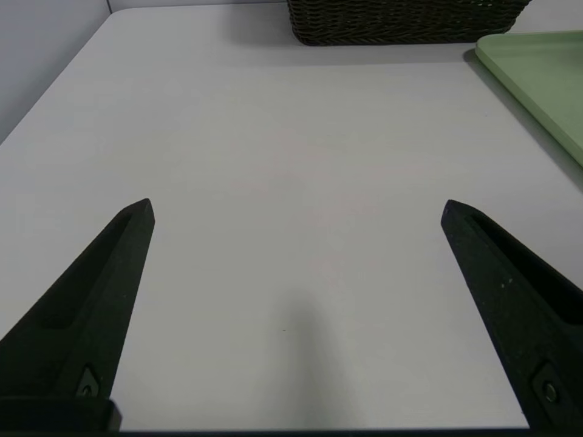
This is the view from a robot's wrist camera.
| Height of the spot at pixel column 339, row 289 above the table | 0 centimeters |
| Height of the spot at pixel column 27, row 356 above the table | 11 centimeters |
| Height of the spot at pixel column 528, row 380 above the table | 9 centimeters |
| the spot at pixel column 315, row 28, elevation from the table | 2 centimeters |
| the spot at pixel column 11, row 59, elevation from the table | 3 centimeters |
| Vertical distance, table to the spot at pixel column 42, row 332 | 11 centimeters |
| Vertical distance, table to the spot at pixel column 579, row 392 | 10 centimeters |
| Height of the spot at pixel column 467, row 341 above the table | 0 centimeters |
